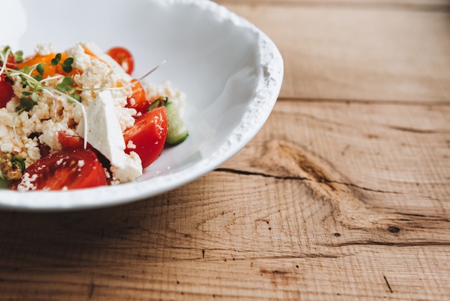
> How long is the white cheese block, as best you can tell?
~49 millimetres
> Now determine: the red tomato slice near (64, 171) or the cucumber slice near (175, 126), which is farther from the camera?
The cucumber slice
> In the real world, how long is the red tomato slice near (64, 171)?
~51 millimetres
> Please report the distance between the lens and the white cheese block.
~395 millimetres
